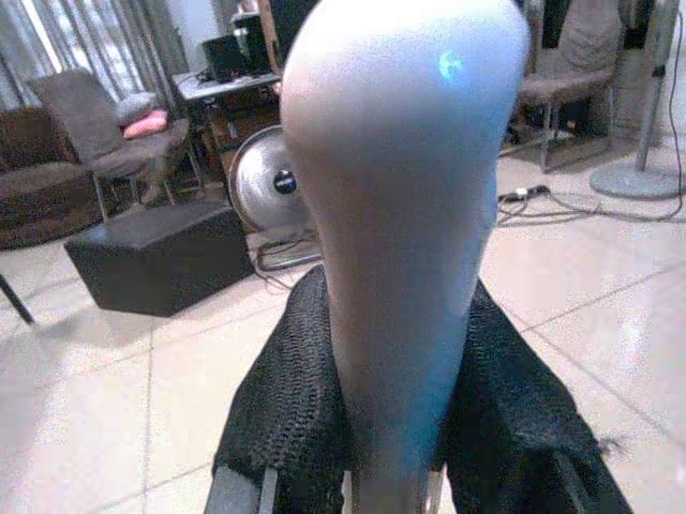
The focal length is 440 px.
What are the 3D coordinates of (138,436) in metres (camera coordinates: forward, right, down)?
(1.053, -0.501, 0.430)

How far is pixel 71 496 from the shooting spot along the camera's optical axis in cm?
94.7

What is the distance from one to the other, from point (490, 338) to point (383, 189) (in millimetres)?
28

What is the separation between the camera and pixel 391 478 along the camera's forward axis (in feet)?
0.23

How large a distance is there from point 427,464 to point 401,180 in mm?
45

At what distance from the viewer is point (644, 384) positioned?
3.135 feet

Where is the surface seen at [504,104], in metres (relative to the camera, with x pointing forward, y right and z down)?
(0.060, 0.022, -0.021)

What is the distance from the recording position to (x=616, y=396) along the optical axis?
0.94 meters

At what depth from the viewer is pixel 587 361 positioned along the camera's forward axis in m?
1.03

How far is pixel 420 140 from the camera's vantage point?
0.06 meters

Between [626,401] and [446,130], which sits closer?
[446,130]

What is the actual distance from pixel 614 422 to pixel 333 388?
1.05 meters

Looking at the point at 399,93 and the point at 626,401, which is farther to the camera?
the point at 626,401

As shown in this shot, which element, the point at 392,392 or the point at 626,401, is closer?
the point at 392,392

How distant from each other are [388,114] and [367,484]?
5.7 cm

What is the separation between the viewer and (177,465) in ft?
3.18

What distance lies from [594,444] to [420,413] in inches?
0.95

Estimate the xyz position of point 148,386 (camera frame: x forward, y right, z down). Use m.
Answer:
(1.198, -0.543, 0.351)

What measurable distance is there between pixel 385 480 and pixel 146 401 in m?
1.25

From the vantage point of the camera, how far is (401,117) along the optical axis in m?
0.06

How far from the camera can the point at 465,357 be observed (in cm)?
6.5
